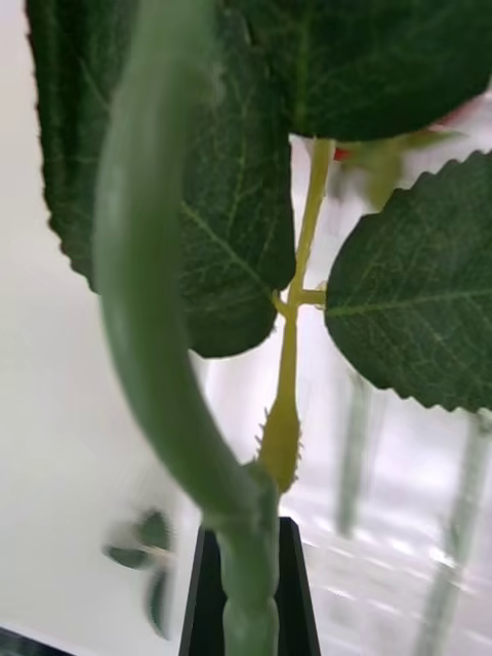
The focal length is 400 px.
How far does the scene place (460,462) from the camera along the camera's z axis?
265mm

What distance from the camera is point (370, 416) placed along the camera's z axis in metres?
0.278

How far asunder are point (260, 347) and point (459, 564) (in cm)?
19.4

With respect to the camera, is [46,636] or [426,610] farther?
[46,636]

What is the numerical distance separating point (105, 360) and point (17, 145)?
20.3 cm

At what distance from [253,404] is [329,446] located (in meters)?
0.061

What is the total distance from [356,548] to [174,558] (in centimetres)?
14.0

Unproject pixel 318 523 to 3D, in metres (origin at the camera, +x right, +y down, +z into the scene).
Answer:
(0.055, 0.137, 0.283)

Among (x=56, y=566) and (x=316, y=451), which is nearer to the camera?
(x=316, y=451)

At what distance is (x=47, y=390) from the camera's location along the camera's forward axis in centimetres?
33.9

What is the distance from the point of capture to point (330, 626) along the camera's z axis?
0.289 metres

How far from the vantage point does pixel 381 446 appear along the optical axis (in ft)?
0.908

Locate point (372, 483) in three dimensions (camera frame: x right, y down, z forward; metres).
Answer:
(0.091, 0.106, 0.277)

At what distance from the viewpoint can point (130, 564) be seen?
1.056 ft

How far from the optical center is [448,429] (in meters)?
0.267

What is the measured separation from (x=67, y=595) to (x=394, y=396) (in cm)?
31.5

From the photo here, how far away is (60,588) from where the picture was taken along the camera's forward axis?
1.108ft

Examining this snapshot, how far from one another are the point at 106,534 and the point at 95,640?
9.1 centimetres

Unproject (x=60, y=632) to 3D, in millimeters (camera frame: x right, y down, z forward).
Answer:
(-153, 258, 338)

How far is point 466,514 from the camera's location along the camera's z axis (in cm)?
26.4
